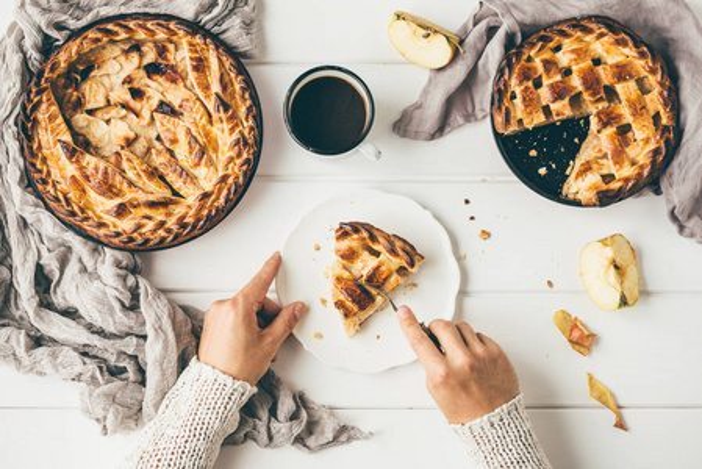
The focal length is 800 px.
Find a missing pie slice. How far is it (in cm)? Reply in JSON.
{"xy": [368, 269], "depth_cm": 86.3}
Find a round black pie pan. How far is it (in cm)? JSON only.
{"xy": [252, 94], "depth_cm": 86.2}
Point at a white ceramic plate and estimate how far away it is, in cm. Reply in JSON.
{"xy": [383, 322], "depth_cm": 88.9}
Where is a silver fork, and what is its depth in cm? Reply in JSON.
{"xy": [394, 308], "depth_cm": 86.8}
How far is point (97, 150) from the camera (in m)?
0.87
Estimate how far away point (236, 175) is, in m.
0.85
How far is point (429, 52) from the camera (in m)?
0.88
